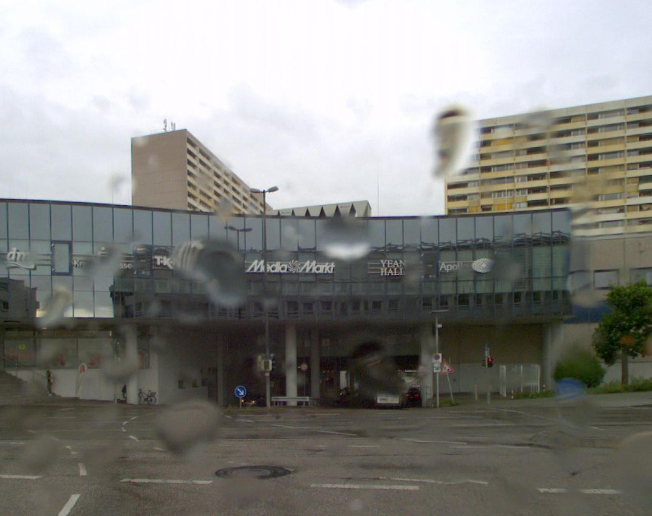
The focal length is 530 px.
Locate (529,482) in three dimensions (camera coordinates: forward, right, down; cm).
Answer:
(707, 278, 300)

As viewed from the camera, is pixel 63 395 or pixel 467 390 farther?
pixel 467 390

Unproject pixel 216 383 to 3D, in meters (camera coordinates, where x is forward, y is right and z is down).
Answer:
(46.50, -10.09, 11.08)

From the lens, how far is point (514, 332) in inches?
1715

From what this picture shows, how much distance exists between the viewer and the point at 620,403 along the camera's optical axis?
24.1m

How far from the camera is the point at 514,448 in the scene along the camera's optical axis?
10218mm

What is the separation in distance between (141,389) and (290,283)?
42.7 ft

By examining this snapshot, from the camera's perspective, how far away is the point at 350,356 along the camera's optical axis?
5571 cm

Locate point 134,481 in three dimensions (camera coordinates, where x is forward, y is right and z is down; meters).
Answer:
(7.22, -2.86, 3.24)

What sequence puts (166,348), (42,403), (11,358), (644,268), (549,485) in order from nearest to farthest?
(549,485), (42,403), (11,358), (166,348), (644,268)

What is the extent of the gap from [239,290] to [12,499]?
29198 millimetres

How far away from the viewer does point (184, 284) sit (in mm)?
33715

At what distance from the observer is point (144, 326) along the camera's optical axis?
3703 cm

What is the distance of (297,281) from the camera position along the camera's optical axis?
3630 cm

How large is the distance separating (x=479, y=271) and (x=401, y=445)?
28.2 meters

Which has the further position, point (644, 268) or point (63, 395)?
point (644, 268)

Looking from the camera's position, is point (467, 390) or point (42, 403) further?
point (467, 390)

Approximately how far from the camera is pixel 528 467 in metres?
8.34

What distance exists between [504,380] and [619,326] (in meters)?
8.07

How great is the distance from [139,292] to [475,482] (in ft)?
94.9

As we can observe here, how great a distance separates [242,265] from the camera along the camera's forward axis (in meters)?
35.5

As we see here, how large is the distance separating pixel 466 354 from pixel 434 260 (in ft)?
34.9

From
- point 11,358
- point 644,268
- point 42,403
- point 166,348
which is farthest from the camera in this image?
point 644,268
